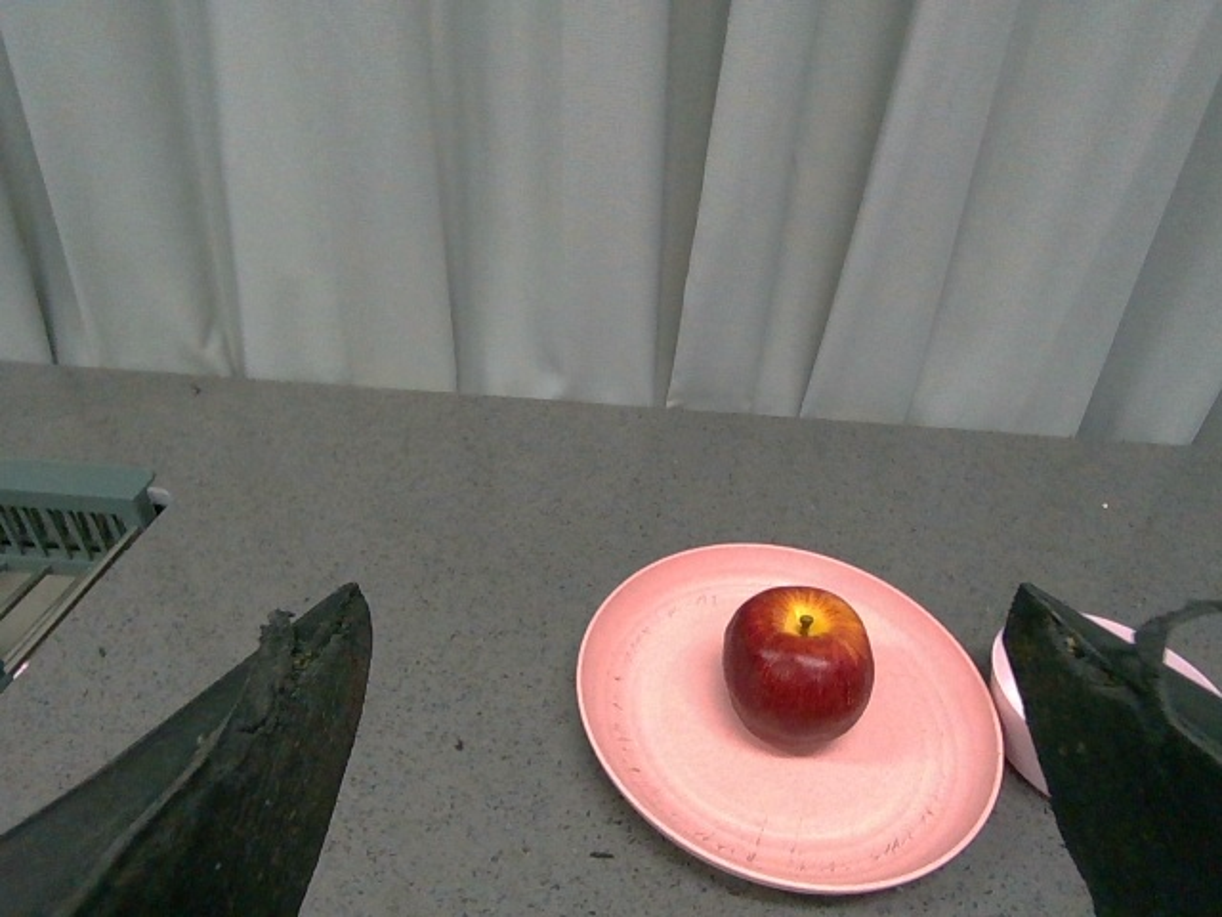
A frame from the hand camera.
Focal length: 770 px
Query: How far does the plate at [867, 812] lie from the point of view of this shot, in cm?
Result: roughly 37.7 cm
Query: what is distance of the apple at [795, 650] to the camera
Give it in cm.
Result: roughly 37.2 cm
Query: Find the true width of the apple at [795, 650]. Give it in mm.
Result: roughly 74 mm
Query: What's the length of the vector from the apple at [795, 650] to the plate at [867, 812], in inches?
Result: roughly 3.6 in
